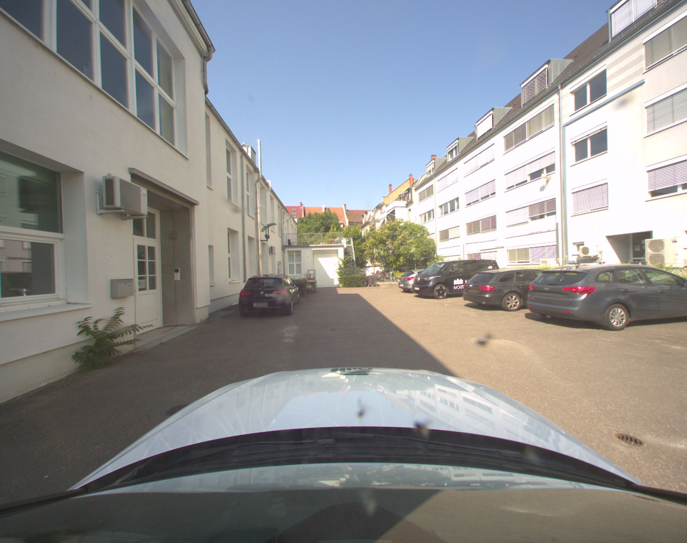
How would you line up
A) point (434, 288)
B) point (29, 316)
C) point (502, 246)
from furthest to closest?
1. point (502, 246)
2. point (434, 288)
3. point (29, 316)

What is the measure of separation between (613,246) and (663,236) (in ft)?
7.67

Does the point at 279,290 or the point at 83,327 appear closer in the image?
the point at 83,327

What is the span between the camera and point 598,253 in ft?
46.6

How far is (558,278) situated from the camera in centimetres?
719

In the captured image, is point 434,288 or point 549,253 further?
point 549,253

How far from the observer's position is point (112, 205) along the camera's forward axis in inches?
170

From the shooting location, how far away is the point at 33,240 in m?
3.70

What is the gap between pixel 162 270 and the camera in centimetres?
721

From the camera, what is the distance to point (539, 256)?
18.3 metres

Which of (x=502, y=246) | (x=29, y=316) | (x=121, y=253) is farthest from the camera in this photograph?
(x=502, y=246)

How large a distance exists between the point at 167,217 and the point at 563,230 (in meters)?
21.0

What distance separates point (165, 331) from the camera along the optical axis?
6.79 m

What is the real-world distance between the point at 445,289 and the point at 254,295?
890cm

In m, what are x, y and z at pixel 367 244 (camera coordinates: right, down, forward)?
(2.74, -3.51, 36.56)

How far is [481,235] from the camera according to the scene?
79.2 feet

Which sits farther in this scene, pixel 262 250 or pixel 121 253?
pixel 262 250

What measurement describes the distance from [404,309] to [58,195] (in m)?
9.39

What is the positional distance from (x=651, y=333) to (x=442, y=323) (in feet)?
13.7

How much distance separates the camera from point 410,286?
15554 mm

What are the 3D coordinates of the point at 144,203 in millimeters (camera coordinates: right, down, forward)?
(-3850, -1245, 4850)

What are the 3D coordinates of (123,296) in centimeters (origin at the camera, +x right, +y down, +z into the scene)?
(-413, 48, 473)

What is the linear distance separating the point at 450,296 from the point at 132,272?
1316 cm
